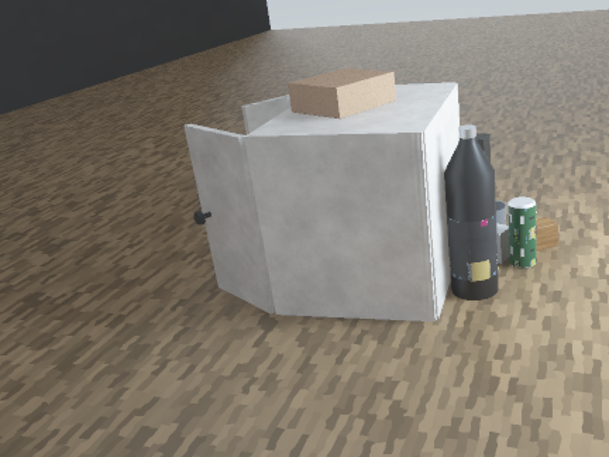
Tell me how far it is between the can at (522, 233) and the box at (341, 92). 0.433 metres
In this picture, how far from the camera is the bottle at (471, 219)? 1.100 metres
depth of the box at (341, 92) 1.124 metres
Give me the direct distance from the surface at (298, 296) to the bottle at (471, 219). 0.340 metres
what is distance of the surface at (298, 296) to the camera 1.196 metres
